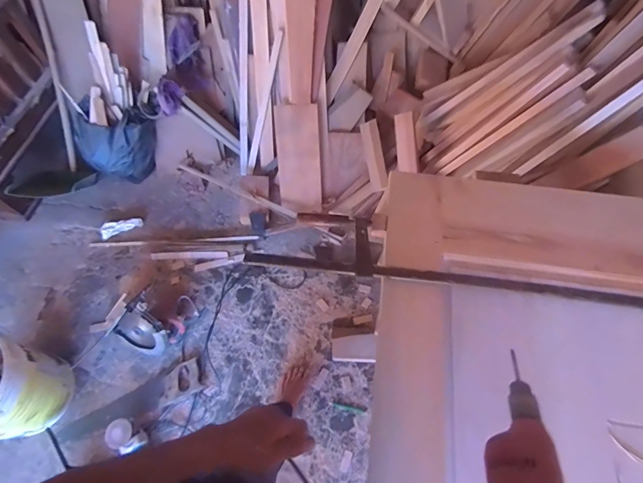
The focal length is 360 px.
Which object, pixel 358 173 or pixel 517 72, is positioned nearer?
pixel 517 72

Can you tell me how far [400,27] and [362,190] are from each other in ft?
2.417

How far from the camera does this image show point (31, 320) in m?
1.376

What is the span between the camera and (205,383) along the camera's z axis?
1297 mm

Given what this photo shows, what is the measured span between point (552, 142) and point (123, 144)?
5.415ft

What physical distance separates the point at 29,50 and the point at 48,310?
1.068 metres

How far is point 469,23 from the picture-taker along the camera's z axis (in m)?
1.579

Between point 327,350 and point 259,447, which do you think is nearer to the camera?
point 259,447

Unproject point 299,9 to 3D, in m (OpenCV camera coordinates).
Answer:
(-0.085, -0.881, 1.353)

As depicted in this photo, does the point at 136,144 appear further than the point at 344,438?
Yes

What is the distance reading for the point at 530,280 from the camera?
0.711 m

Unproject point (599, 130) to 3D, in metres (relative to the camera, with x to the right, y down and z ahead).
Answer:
(0.796, -0.317, 1.019)

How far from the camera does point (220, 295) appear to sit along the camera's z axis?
57.15 inches

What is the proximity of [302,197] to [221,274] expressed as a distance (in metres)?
0.486

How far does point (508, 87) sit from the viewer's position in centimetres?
125.9

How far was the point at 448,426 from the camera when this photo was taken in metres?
0.586

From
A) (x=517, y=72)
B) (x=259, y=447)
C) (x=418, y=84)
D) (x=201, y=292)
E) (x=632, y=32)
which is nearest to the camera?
(x=259, y=447)

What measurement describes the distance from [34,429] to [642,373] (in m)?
1.604

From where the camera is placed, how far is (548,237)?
0.735m

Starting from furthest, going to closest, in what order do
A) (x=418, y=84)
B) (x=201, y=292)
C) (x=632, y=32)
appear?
1. (x=418, y=84)
2. (x=201, y=292)
3. (x=632, y=32)

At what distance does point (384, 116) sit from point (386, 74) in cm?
18.4

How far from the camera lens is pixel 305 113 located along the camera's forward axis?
5.011ft

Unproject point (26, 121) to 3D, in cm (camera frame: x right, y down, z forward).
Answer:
(-123.4, -50.3, 149.0)
